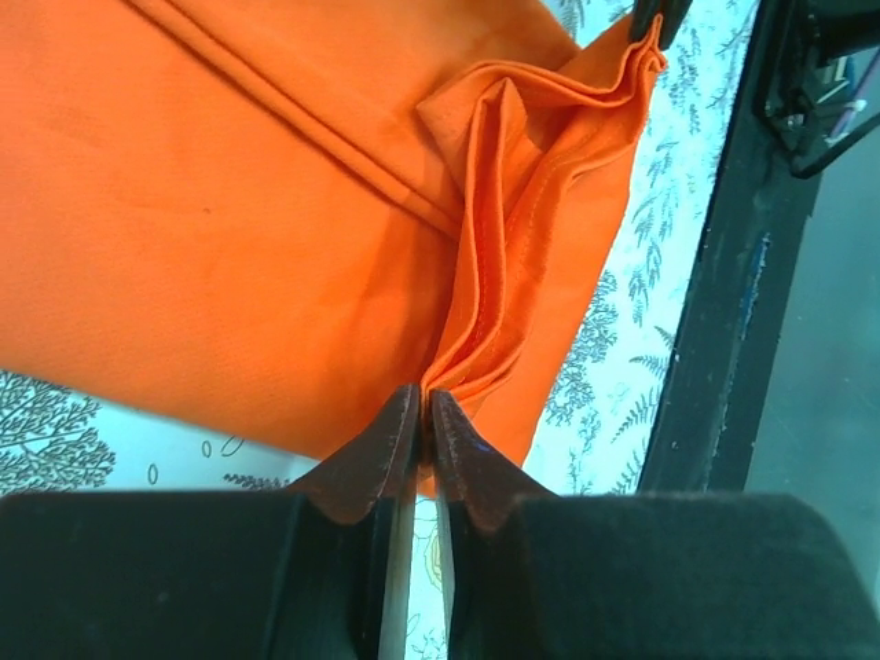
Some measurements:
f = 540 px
<question>what's the side-to-side gap from the fingers to the cloth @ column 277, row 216
Measure in inches. Round it.</question>
<answer>Left: 2 in.</answer>
<question>fingertips to the cloth, forward component along the approach axis only in inches? Round it.</question>
<answer>2 in.</answer>
